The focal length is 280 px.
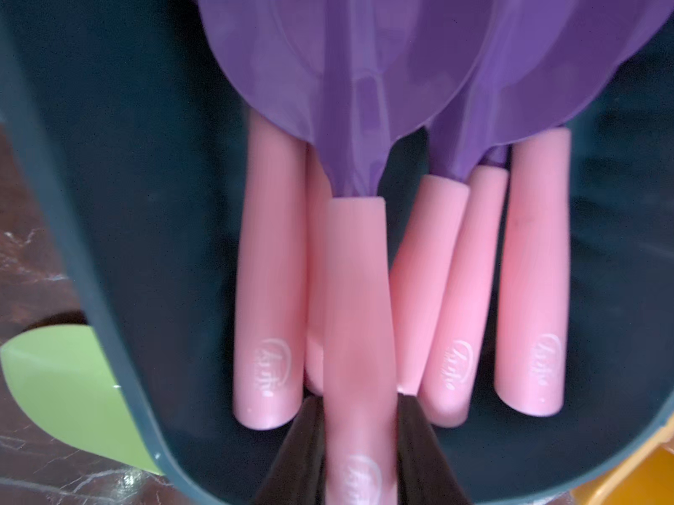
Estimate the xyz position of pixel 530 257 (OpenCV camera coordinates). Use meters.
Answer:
(0.074, 0.002, 0.101)

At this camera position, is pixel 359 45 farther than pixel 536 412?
No

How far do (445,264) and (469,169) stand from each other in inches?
1.24

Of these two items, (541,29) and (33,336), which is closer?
(541,29)

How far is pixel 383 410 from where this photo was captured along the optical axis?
0.074 meters

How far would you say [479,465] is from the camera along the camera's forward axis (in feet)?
0.348

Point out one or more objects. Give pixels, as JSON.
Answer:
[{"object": "purple shovel", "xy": [355, 284]}]

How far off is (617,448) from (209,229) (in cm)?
16.0

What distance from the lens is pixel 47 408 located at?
6.10 inches

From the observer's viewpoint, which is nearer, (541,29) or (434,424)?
(541,29)

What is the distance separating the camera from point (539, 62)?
82 millimetres

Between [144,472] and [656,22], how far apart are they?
12.05 inches

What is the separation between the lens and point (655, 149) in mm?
84

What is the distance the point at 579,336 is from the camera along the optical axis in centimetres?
11.0

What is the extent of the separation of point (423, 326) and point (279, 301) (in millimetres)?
51

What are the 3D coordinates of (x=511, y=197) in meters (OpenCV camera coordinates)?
(0.067, -0.020, 0.102)

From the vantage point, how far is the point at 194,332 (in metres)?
0.091

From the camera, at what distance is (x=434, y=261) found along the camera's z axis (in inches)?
3.73
